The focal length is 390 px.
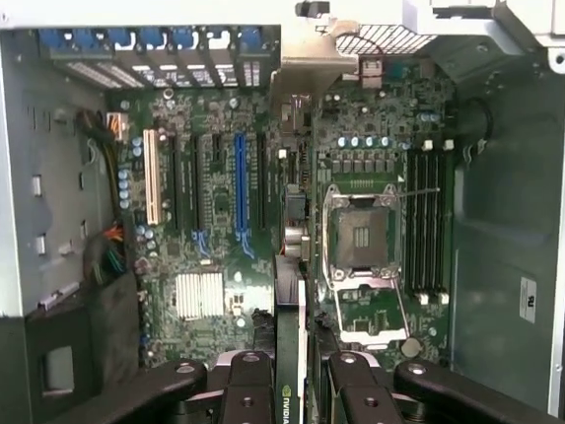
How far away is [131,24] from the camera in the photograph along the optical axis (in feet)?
0.68

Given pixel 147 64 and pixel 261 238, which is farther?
pixel 261 238

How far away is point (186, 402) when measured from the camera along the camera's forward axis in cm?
9.2

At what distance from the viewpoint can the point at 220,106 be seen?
0.36 metres

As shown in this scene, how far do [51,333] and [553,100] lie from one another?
1.124 feet

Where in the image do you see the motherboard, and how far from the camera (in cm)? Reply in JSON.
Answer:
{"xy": [216, 212], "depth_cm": 37.0}

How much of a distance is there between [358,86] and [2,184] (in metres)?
0.29

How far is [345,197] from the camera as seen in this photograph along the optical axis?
0.37m

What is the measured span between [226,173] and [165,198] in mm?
62

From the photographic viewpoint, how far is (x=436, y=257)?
1.265 feet

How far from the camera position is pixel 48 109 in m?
0.26

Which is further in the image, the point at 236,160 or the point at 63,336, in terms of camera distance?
the point at 236,160

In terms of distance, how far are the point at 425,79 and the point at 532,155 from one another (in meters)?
0.14

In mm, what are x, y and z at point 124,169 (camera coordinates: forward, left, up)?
(359, 148, 40)

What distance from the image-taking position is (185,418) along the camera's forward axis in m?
0.09

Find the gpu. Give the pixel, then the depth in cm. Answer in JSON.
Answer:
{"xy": [290, 359], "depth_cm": 13.0}

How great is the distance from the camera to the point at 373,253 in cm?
38.2

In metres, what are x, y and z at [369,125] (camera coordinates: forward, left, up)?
(0.368, -0.082, 0.082)

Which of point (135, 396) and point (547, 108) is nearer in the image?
point (135, 396)
